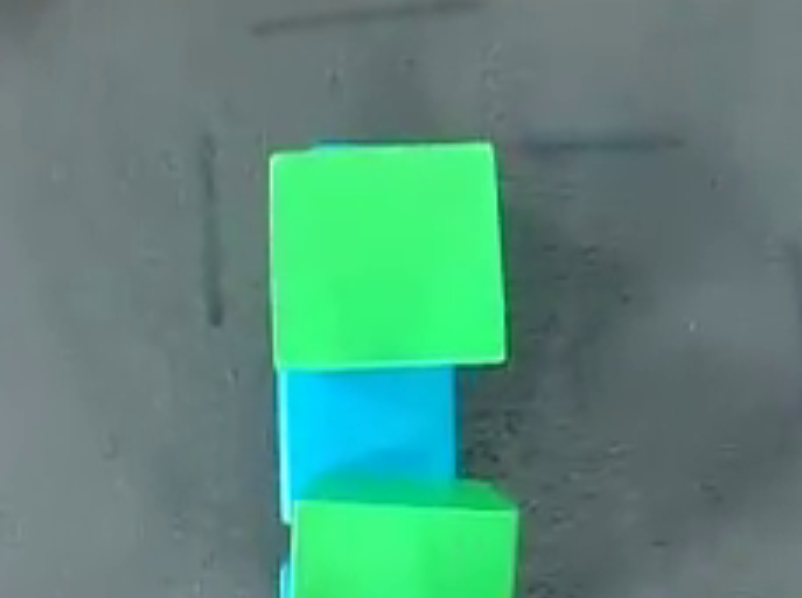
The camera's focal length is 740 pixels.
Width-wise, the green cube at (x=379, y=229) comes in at 3.0 cm.
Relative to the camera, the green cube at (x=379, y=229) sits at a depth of 9.5 cm.
